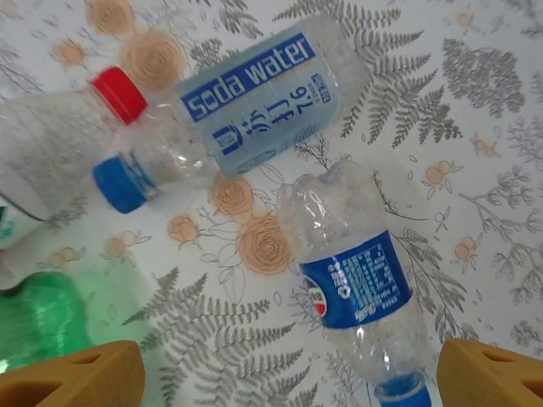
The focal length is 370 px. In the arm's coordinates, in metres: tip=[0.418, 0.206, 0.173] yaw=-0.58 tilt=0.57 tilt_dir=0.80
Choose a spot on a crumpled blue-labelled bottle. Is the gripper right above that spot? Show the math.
Crumpled blue-labelled bottle: pixel (359, 285)
Going straight down, the gripper lands at: (262, 298)
Error right in the image ~ 0.049 m
Error up in the image ~ 0.012 m
Image right, in the arm's axes = (cos(yaw), sin(yaw)) = (cos(-0.58), sin(-0.58)) = (0.836, -0.548)
Image up, in the arm's axes = (-sin(yaw), cos(yaw)) = (0.548, 0.836)
Move = error right * image right + error up * image up = 0.049 * (0.836, -0.548) + 0.012 * (0.548, 0.836) = (0.048, -0.017) m
Target = tip + move = (0.418, 0.206) + (0.048, -0.017) = (0.466, 0.189) m
Length of the move = sqrt(0.048**2 + (-0.017)**2) = 0.051 m
Lined up (within 0.02 m)? 0.051 >= 0.02, so no
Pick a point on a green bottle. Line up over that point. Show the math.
Green bottle: pixel (35, 318)
Going straight down, the gripper lands at: (262, 298)
Error right in the image ~ -0.119 m
Error up in the image ~ -0.005 m
Image right, in the arm's axes = (cos(yaw), sin(yaw)) = (cos(-0.58), sin(-0.58)) = (0.836, -0.548)
Image up, in the arm's axes = (-sin(yaw), cos(yaw)) = (0.548, 0.836)
Move = error right * image right + error up * image up = -0.119 * (0.836, -0.548) + (-0.005) * (0.548, 0.836) = (-0.102, 0.061) m
Target = tip + move = (0.418, 0.206) + (-0.102, 0.061) = (0.316, 0.267) m
Length of the move = sqrt((-0.102)**2 + 0.061**2) = 0.119 m
Lined up before moving (within 0.02 m)? 0.119 >= 0.02, so no
